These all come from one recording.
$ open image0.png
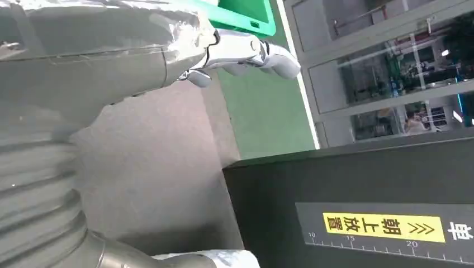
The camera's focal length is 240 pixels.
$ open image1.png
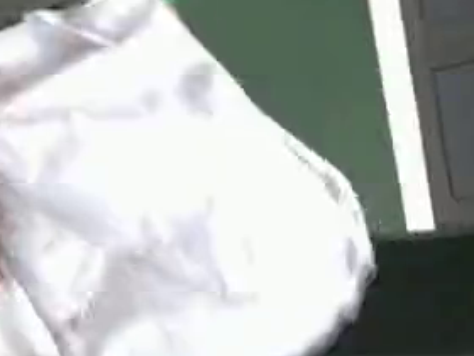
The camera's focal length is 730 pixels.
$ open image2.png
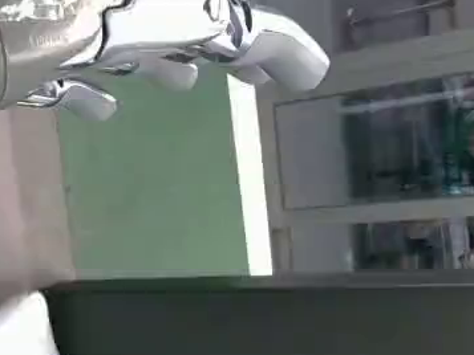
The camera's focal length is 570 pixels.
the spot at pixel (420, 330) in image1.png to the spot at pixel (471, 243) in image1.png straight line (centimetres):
4
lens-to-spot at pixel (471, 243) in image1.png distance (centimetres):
28
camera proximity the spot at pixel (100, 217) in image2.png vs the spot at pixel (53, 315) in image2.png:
spot at pixel (53, 315) in image2.png
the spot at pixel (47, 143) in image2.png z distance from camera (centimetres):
35
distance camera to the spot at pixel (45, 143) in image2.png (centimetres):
35
